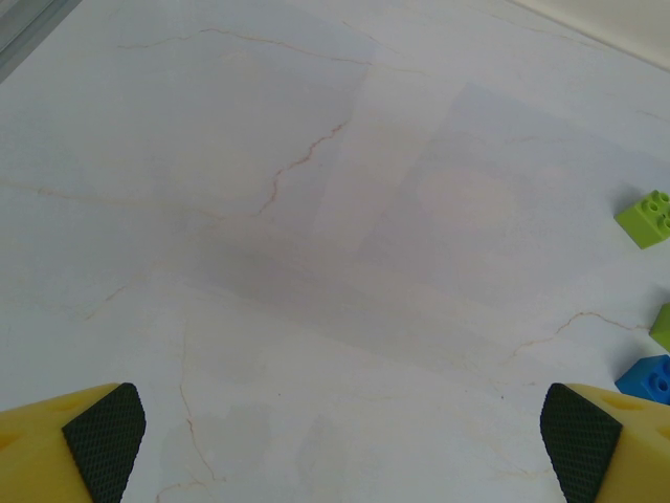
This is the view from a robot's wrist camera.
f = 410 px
From the middle of the image, which direction, left or right, should a sideways sweep go so that it meets the blue brick at (x=645, y=379) on its way to the border? right
If you had to nudge the lime green lego brick at (x=645, y=220) out of the gripper's reach, which direction, right or left, in the camera frame would you nudge it? right
